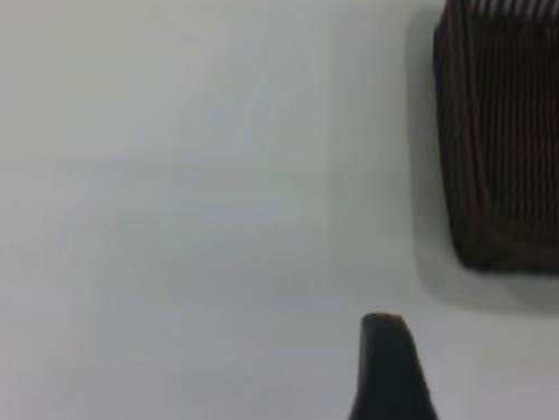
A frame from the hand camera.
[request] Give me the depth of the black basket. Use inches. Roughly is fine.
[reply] 23 in
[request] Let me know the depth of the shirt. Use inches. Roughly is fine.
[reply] no shirt visible
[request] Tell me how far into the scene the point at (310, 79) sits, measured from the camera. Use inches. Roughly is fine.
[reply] 24 in
